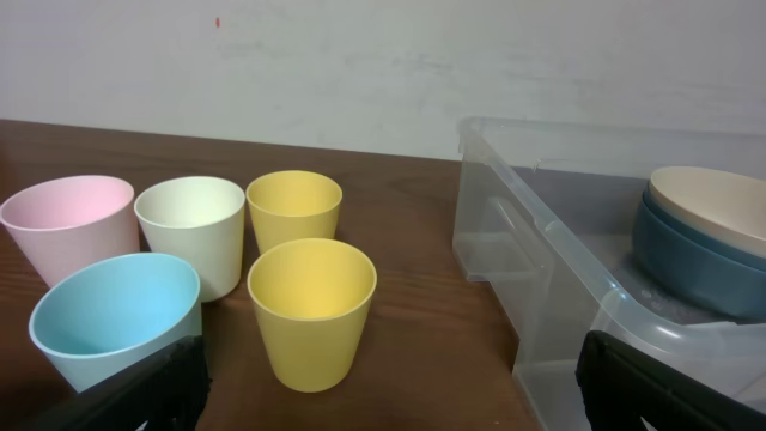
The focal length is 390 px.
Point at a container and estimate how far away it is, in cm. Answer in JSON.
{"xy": [554, 177], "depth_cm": 40.8}
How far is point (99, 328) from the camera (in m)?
0.231
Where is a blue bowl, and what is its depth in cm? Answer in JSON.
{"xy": [722, 285], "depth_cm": 33.4}
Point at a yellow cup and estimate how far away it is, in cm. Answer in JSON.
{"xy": [312, 277], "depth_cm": 27.2}
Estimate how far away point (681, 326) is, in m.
0.164
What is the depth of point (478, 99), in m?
0.564
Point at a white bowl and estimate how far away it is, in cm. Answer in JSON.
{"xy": [713, 199], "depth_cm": 36.7}
